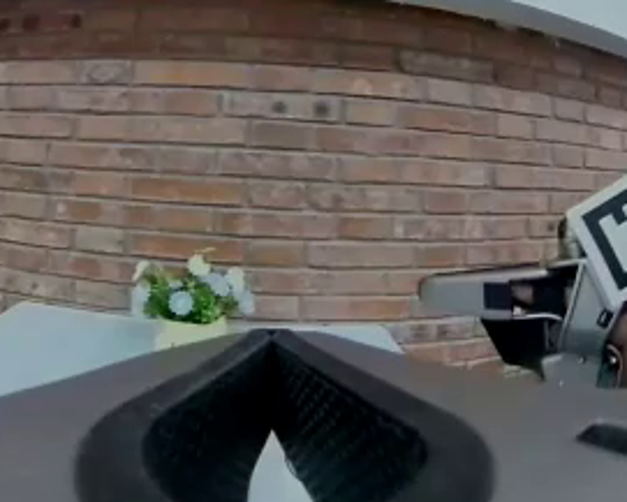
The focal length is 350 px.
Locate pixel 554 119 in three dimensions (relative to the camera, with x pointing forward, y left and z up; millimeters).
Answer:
(743, -599, 288)

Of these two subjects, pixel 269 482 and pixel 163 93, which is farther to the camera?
pixel 163 93

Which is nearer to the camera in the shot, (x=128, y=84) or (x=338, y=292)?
(x=128, y=84)

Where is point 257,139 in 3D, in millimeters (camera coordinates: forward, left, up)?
(638, 105, 211)

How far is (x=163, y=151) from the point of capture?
0.612 m

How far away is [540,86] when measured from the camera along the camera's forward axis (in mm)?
715

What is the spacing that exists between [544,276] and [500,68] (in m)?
0.670

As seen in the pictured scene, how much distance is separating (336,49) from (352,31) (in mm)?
54

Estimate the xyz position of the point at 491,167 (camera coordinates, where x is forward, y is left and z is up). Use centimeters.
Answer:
(74.0, -40.3, 17.0)

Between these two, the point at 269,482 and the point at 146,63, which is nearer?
the point at 269,482

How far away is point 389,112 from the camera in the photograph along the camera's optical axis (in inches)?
26.29

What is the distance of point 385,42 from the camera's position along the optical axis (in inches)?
24.71

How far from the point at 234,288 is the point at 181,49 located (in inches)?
18.23

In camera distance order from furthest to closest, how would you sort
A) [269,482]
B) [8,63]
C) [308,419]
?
[8,63]
[269,482]
[308,419]

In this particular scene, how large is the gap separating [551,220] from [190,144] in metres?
0.862

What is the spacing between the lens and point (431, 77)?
0.664 m

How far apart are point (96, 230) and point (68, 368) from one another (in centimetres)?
28.1

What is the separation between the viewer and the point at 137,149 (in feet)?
1.975

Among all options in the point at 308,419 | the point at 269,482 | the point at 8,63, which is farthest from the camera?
the point at 8,63

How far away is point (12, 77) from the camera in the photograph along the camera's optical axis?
1.672 feet

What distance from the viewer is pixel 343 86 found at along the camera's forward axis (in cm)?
63.8

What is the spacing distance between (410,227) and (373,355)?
26.32 inches

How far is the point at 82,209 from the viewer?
2.009ft
